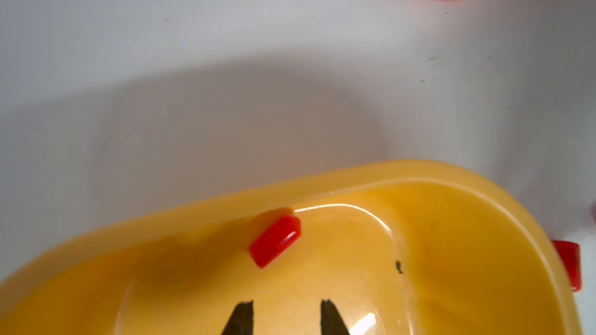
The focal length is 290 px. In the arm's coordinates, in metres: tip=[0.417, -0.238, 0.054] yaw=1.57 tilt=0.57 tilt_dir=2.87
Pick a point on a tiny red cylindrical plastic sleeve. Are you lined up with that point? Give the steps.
Tiny red cylindrical plastic sleeve: pixel (283, 232)
Going straight down, the gripper lands at: (273, 277)
Gap right in the picture ≈ 0.003 m
Gap up in the picture ≈ 0.020 m
Picture right, in the arm's axes = (cos(yaw), sin(yaw)) = (cos(1.57), sin(1.57)) = (0.001, 1.000)
Picture up, in the arm's axes = (-sin(yaw), cos(yaw)) = (-1.000, 0.001)
Move = gap right * picture right + gap up * picture up = 0.003 * (0.001, 1.000) + 0.020 * (-1.000, 0.001) = (-0.020, 0.003) m
Goal = tip + move = (0.417, -0.238) + (-0.020, 0.003) = (0.397, -0.235) m
Distance to move = sqrt((-0.020)^2 + 0.003^2) = 0.02022 m
Lined up (within 0.02 m)? 0.02022 >= 0.02, so no
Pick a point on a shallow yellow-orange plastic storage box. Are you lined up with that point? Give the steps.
Shallow yellow-orange plastic storage box: pixel (93, 334)
Going straight down, the gripper lands at: (273, 277)
Gap right in the picture ≈ -0.071 m
Gap up in the picture ≈ -0.014 m
Picture right, in the arm's axes = (cos(yaw), sin(yaw)) = (cos(1.57), sin(1.57)) = (0.001, 1.000)
Picture up, in the arm's axes = (-sin(yaw), cos(yaw)) = (-1.000, 0.001)
Move = gap right * picture right + gap up * picture up = -0.071 * (0.001, 1.000) + (-0.014) * (-1.000, 0.001) = (0.014, -0.071) m
Goal = tip + move = (0.417, -0.238) + (0.014, -0.071) = (0.431, -0.309) m
Distance to move = sqrt(0.014^2 + (-0.071)^2) = 0.072 m
Lined up (within 0.02 m)? 0.072 >= 0.02, so no
